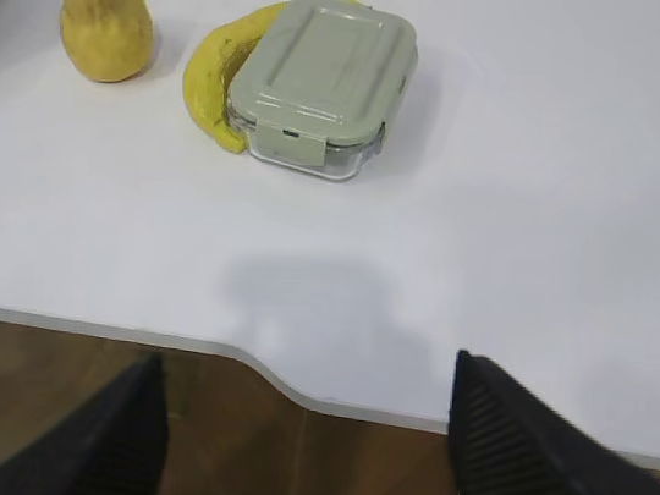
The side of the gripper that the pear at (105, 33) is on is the left.
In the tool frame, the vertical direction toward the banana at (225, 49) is up.
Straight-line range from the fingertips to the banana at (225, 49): 371 mm.
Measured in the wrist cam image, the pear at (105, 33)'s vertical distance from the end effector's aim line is 49 mm up.
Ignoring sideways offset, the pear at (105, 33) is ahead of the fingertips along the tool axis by 358 mm.
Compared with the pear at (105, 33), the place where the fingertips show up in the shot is lower.
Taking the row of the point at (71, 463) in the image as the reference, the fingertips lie above it.
